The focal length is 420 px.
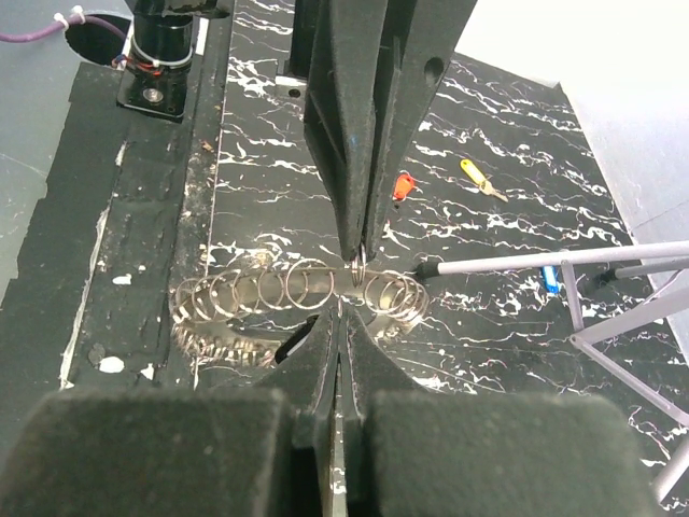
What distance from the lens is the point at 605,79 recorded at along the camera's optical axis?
0.836 metres

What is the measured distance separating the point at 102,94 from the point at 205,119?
108mm

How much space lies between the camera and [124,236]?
15.54 inches

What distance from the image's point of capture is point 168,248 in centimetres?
40.8

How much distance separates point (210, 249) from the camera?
0.419m

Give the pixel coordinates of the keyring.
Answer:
(221, 323)

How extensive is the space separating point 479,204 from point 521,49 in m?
0.460

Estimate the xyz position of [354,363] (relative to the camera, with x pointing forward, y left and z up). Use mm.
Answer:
(94, -2, -22)

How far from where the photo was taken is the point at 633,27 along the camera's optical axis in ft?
2.601

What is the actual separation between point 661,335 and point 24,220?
0.830m

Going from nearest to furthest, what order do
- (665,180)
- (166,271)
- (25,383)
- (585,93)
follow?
1. (25,383)
2. (166,271)
3. (665,180)
4. (585,93)

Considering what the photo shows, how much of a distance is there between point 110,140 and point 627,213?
826mm

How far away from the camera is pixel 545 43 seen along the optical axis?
0.856 metres

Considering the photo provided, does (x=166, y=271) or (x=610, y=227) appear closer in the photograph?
(x=166, y=271)

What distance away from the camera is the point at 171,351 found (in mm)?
366

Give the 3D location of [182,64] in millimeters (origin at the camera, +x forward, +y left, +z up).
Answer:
(501, 195, 238)

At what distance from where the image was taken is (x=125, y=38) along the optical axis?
1.670 ft
